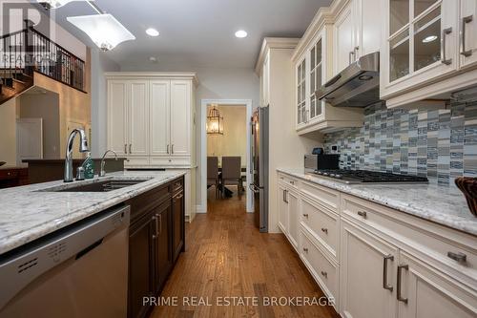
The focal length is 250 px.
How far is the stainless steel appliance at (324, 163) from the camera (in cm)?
261.9
